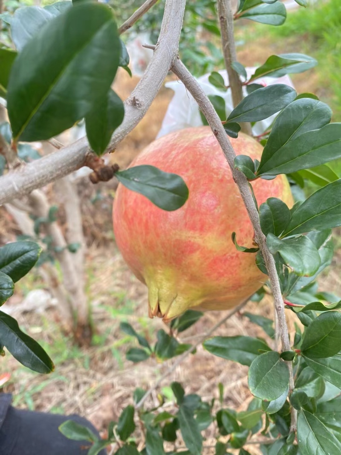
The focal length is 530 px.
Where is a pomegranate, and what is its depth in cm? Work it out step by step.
Pixel: (195, 227)
Opposite edges: (178, 314), (207, 126)
Apparent size = √((207 − 178)² + (314 − 126)²) = 190 px
Actual size ≈ 10.8 cm
Depth = focal length × actual size / apparent size = 530 × 10.8 / 190 = 30.1 cm
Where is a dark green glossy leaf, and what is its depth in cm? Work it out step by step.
Pixel: (293, 128)
Opposite edges: (257, 169), (320, 102)
Apparent size = √((320 − 257)² + (169 − 102)²) = 92 px
Actual size ≈ 4.5 cm
Depth = focal length × actual size / apparent size = 530 × 4.5 / 92 = 25.9 cm
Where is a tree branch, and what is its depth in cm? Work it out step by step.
Pixel: (245, 195)
Opposite edges: (179, 61), (294, 424)
Apparent size = √((294 − 179)² + (424 − 61)²) = 381 px
Actual size ≈ 18.1 cm
Depth = focal length × actual size / apparent size = 530 × 18.1 / 381 = 25.2 cm
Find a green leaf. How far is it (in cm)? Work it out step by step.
Pixel: (63, 71)
Opposite edges: (15, 140), (107, 7)
Apparent size = √((107 − 15)² + (140 − 7)²) = 162 px
Actual size ≈ 5.6 cm
Depth = focal length × actual size / apparent size = 530 × 5.6 / 162 = 18.3 cm
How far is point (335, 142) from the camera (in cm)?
24.8
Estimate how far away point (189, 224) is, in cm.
28.4
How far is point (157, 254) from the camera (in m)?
0.298
